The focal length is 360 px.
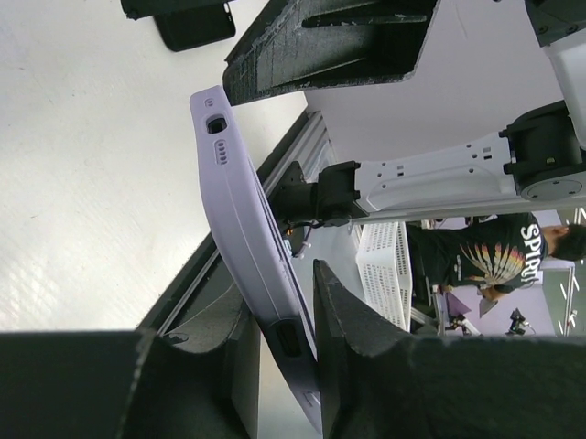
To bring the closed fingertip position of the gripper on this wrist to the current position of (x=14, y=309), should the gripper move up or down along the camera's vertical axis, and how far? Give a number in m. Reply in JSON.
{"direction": "down", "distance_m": 0.041}

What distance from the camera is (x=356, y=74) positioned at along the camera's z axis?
0.141 meters

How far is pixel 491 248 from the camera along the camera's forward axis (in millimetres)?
1793

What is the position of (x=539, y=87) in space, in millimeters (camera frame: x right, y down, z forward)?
(446, -252, 648)

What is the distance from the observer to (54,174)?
277 millimetres

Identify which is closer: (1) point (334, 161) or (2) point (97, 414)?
(2) point (97, 414)

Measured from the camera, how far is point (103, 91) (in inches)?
12.65

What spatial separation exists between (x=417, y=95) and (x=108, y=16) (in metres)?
0.580

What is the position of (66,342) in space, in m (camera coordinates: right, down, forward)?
(-0.024, 0.013, 0.038)

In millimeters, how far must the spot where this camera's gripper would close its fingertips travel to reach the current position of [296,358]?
48

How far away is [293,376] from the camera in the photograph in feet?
0.369

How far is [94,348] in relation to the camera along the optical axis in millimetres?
36

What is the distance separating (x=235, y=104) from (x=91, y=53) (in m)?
0.270

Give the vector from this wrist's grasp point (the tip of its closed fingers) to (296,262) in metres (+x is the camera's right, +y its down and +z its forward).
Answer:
(0.003, 0.049, 0.479)

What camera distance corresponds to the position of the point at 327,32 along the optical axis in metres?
0.125

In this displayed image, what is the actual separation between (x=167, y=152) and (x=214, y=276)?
14.6 centimetres

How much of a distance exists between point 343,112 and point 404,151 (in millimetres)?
165

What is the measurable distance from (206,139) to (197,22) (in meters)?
0.417

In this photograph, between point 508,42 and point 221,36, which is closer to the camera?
point 221,36

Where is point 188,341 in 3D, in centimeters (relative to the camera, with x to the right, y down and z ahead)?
(-2.2, 2.4, 7.5)

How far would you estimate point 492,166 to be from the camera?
0.411 m

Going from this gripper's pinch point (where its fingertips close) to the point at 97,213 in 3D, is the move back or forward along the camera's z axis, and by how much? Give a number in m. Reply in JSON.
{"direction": "forward", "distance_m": 0.158}

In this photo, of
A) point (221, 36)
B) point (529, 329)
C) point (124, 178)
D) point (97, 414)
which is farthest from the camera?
point (529, 329)

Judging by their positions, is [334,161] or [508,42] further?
[334,161]

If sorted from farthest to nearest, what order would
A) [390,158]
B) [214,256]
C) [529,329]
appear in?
[529,329] > [390,158] > [214,256]

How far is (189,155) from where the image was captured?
0.419 meters

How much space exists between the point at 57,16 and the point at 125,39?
66mm
